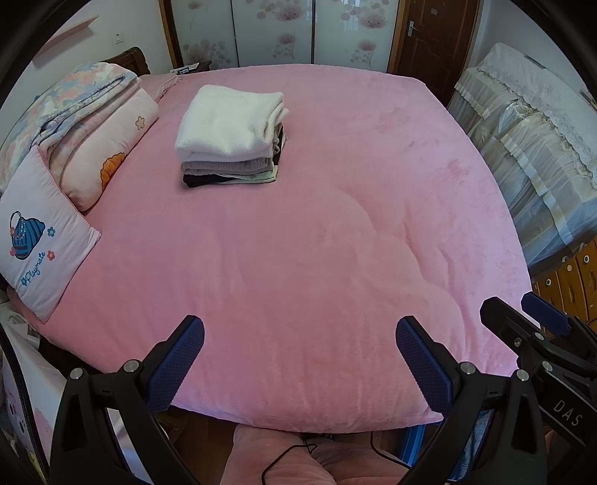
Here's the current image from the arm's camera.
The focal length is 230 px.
Looking at the spot at 346,432 and the spot at 233,74, the one further back is the spot at 233,74.
In camera coordinates, the spot at 440,303 has a depth of 414 millimeters.
The spot at 269,435 and the spot at 201,279 differ in depth, and the closer of them is the spot at 269,435.
The spot at 256,254 is at a depth of 477 millimeters.
The spot at 486,199 lies at roughly 558 millimeters from the camera.
